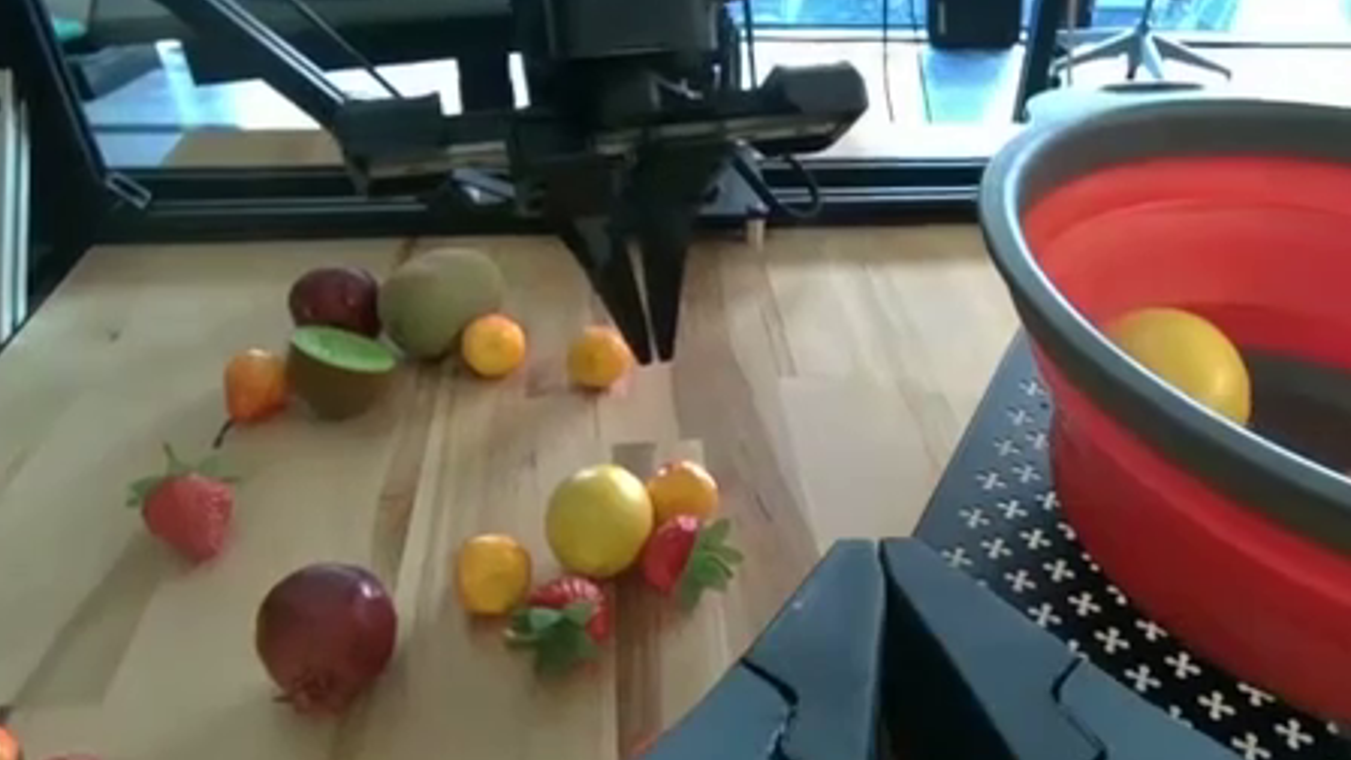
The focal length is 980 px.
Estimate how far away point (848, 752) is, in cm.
6.1
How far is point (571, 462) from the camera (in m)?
0.466
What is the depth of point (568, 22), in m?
0.295
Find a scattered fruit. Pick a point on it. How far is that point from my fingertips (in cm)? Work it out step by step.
Where the fingertips would meet: pixel (892, 569), depth: about 10.9 cm
Scattered fruit: pixel (327, 616), depth: about 33.6 cm
Ahead = object depth - fingertip depth = 33.6 - 10.9 = 22.7 cm
Right of the fingertips: about -17.3 cm
Down from the fingertips: about 5.5 cm
Straight-line distance = sqrt(ahead^2 + right^2 + down^2) = sqrt(22.7^2 + (-17.3)^2 + 5.5^2) = 29.1 cm
